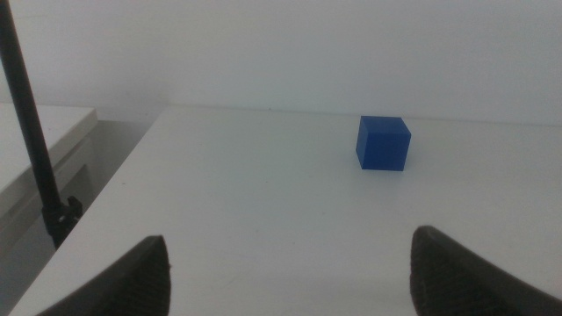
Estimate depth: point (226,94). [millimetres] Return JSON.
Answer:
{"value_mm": 638}
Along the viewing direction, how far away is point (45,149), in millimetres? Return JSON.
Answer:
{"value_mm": 449}
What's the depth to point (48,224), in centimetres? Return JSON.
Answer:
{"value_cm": 48.0}
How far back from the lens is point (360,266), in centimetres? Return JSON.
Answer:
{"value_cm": 34.7}
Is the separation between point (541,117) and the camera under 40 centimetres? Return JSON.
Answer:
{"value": false}
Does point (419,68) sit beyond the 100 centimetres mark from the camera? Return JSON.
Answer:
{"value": false}
